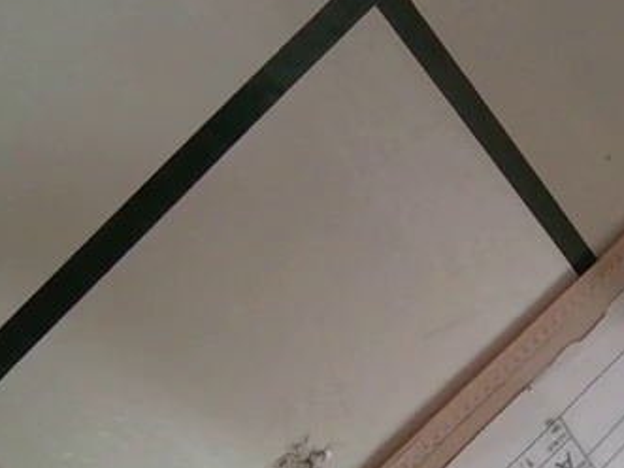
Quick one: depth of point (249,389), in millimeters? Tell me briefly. Roughly 96 millimeters from the viewpoint.
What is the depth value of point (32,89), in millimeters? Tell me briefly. About 82 millimeters from the camera.
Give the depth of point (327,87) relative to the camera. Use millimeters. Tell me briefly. Depth: 92 millimeters.
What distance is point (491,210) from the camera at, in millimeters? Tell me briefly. Estimated at 102 millimeters.
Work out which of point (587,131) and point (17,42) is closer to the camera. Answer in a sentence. Point (17,42) is closest.
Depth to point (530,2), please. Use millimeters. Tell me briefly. Roughly 98 millimeters from the viewpoint.
